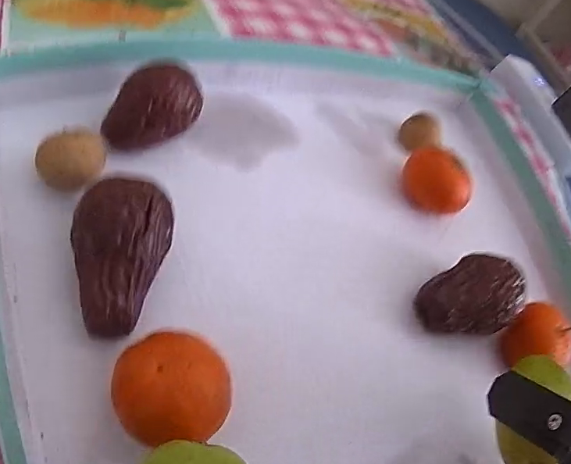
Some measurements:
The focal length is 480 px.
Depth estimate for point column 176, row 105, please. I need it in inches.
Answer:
The depth is 7.2 inches.
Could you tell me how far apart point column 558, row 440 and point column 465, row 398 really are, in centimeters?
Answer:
The distance is about 7.3 centimeters.
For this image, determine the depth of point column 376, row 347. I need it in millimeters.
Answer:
That's 189 millimeters.
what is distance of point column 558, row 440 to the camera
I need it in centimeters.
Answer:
Roughly 12.6 centimeters from the viewpoint.
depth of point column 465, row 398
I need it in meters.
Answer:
I'd estimate 0.197 meters.
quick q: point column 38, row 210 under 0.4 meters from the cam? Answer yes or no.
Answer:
Yes
